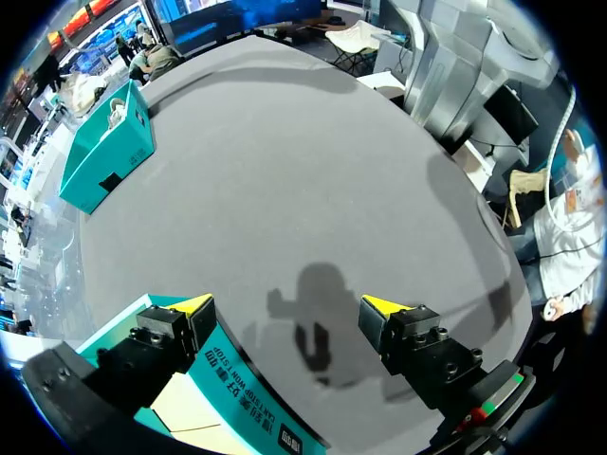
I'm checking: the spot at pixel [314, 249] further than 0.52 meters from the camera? No
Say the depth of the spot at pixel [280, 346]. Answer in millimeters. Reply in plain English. The spot at pixel [280, 346] sits 264 millimeters from the camera.
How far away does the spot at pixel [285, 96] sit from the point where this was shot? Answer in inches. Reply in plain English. Seen from the camera, the spot at pixel [285, 96] lies at a depth of 17.3 inches.
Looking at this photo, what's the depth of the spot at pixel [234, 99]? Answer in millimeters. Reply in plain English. The spot at pixel [234, 99] lies at roughly 448 millimeters from the camera.
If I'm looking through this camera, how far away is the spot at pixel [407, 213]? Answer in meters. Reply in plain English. The distance between the lens and the spot at pixel [407, 213] is 0.326 meters.
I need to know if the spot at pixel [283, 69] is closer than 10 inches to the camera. No
